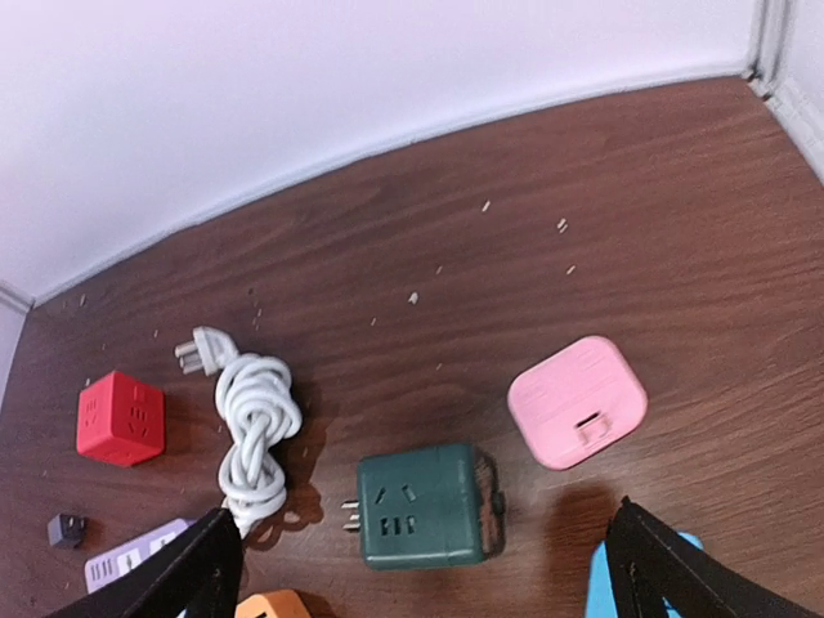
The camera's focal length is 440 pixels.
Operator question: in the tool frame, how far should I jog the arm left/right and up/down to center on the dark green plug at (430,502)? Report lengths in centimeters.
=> Right by 0.3 centimeters, then down by 6.3 centimeters
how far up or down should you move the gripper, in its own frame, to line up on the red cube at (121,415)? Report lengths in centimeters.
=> Down by 11.0 centimeters
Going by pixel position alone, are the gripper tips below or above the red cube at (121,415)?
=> Below
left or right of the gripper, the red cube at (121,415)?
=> Left
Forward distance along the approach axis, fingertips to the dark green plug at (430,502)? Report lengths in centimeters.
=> 6.6 centimeters
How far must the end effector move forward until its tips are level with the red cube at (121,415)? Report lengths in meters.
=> 0.166 meters
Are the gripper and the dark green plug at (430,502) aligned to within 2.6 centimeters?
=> No
